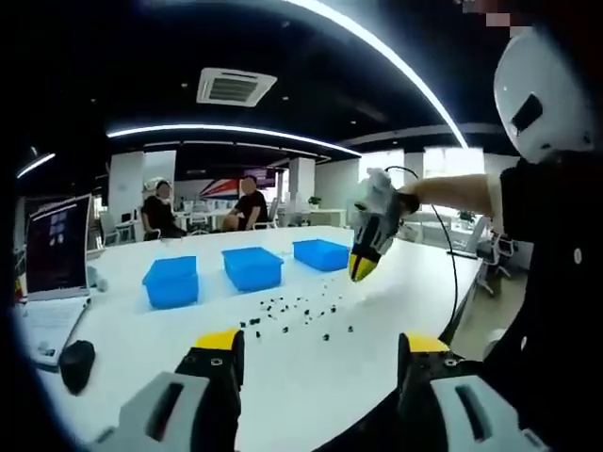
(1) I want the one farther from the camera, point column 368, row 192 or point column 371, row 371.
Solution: Point column 368, row 192, it's more distant.
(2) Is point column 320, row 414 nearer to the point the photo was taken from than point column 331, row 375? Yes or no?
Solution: yes
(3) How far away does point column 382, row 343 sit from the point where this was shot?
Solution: It's 248mm away.
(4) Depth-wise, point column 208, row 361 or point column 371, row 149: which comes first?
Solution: Point column 208, row 361 is closest.
